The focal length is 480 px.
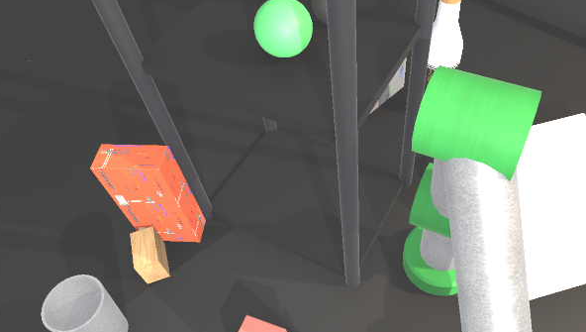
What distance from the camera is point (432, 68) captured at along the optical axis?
0.72 metres

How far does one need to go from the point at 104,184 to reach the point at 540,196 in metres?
0.58

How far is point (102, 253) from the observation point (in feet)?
2.35

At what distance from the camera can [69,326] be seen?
59.9cm

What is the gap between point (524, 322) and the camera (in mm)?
372

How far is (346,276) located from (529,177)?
0.30 m

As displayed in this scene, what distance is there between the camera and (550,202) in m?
0.63

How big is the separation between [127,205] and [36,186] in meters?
0.26

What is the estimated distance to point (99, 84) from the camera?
951 millimetres

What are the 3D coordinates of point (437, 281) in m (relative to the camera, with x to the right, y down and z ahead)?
(0.182, 0.146, 0.587)

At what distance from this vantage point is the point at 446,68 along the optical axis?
0.38 metres

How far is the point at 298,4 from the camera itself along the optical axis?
1.482 feet

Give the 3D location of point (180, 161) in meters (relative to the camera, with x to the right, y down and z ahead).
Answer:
(-0.142, -0.006, 0.621)

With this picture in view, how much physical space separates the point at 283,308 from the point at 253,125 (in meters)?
0.34
